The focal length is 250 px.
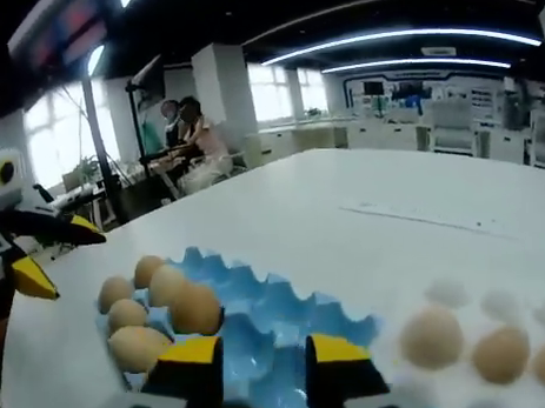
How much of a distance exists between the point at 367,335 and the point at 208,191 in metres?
0.622

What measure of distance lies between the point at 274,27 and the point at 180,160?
3109mm

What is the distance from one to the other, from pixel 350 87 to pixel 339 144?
3596 mm

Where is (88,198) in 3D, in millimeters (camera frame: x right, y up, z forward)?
(-495, 26, 536)

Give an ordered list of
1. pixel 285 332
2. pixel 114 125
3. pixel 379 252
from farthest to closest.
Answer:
pixel 114 125 > pixel 379 252 > pixel 285 332

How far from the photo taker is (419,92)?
414.0 centimetres

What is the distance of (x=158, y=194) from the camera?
6.637 ft

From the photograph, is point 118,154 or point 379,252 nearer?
point 379,252

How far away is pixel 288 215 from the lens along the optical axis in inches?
16.77

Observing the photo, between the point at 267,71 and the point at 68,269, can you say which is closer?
the point at 68,269

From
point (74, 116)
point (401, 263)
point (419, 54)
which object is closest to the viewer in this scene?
point (401, 263)

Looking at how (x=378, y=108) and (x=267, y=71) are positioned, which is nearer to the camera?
(x=378, y=108)

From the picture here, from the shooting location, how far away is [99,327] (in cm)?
20.5

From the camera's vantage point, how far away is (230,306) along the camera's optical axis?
0.171 metres

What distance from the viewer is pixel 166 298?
0.186m

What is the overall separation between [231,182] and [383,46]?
20.832 feet

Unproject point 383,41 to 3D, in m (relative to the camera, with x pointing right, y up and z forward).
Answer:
(2.626, 3.896, 4.508)

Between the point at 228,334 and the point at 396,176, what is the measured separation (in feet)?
1.772

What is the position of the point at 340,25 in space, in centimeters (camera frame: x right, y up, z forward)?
(128.3, 335.3, 359.3)

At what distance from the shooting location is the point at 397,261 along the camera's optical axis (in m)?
0.249

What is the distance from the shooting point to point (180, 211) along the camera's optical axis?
564 millimetres

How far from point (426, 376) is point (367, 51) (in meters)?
7.008

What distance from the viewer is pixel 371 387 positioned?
0.184 feet
